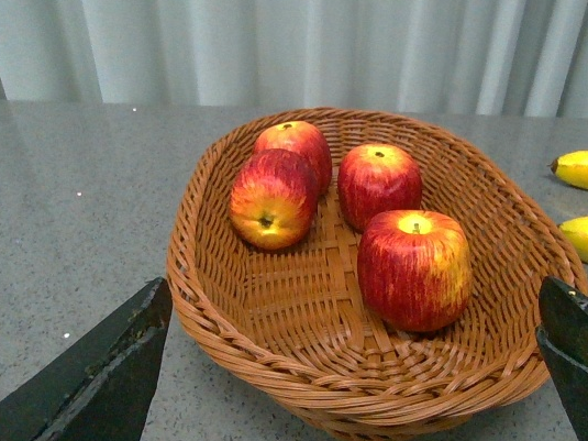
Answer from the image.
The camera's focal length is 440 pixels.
What distance is the apple basket near x=280, y=317 from the robot's fingertips?
(A) 18.7 cm
(B) 9.3 cm
(C) 37.6 cm
(A)
what's the side-to-side gap from the fingers to the red apple near x=414, y=274
(A) 4.9 cm to the left
(B) 4.9 cm to the right
(B)
How much more forward travel do the fingers need to be level with the yellow-streaked apple near x=273, y=205?
(A) 71.4 cm
(B) 29.0 cm
(C) 45.5 cm
(D) 18.5 cm
(D)
